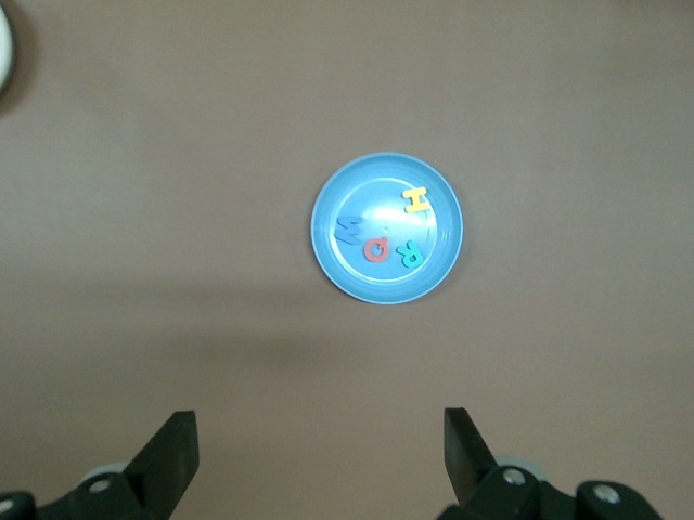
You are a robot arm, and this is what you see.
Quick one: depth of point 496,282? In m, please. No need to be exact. 0.57
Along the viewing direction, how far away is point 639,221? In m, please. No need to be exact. 0.56
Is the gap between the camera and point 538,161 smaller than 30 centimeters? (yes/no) No.
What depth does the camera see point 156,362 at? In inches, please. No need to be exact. 23
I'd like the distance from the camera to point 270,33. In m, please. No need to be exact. 0.56
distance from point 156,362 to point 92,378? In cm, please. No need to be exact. 10
